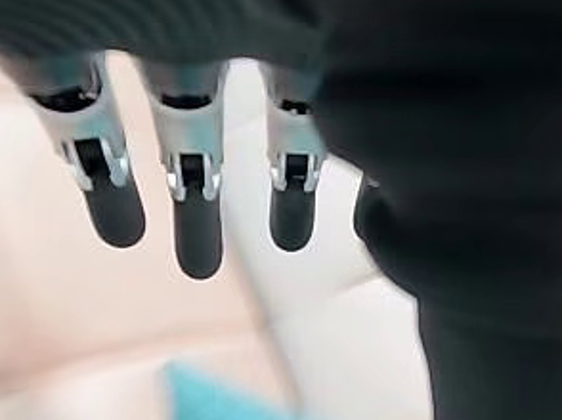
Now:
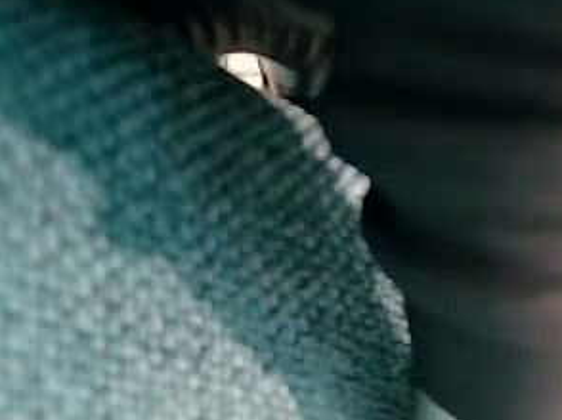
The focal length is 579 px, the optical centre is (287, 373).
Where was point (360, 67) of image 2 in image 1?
on the gripper
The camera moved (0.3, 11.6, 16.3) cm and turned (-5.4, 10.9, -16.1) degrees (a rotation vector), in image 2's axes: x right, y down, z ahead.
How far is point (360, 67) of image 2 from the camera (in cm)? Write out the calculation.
Match in image 1: it moves with the camera, so can't triangulate
Depth ~ 5.9 cm
